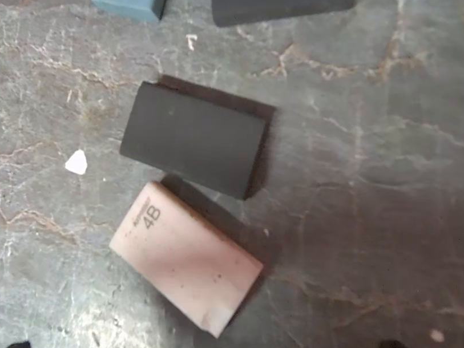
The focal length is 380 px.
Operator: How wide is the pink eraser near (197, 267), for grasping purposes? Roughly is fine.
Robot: ~1 inch
